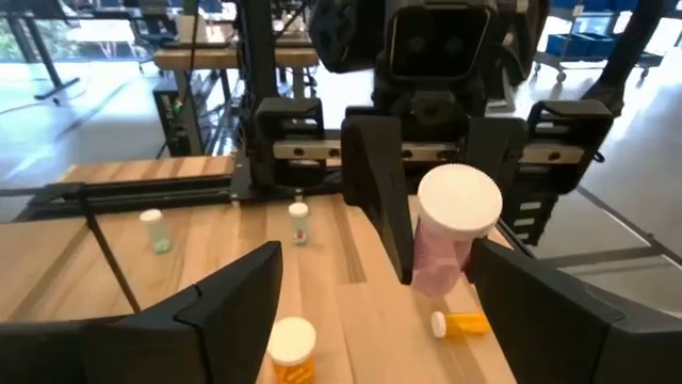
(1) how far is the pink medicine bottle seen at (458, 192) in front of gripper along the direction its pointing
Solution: The fingertips would come level with the pink medicine bottle seen at (458, 192) after a forward move of 0.7 cm.
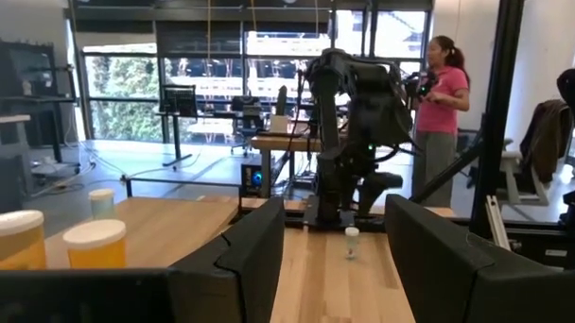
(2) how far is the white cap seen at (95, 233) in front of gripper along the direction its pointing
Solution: The fingertips would come level with the white cap seen at (95, 233) after a forward move of 12.3 cm.
